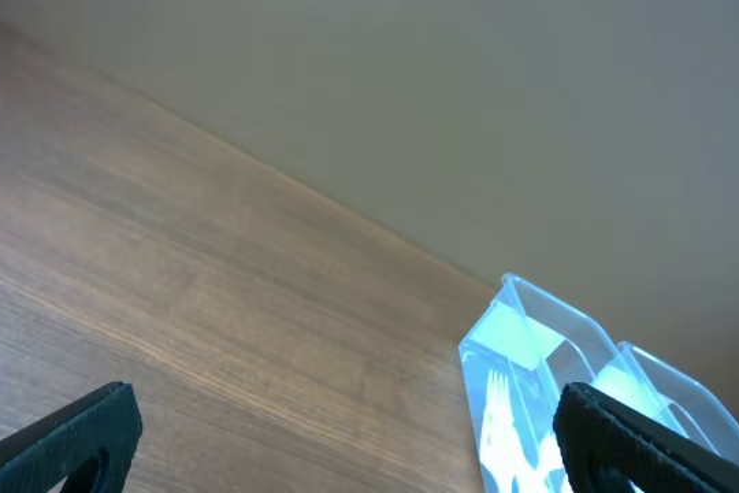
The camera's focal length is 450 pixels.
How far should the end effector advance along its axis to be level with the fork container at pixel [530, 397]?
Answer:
18.6 cm
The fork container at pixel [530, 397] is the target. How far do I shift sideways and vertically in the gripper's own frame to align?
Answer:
Right by 13.9 cm / down by 18.2 cm
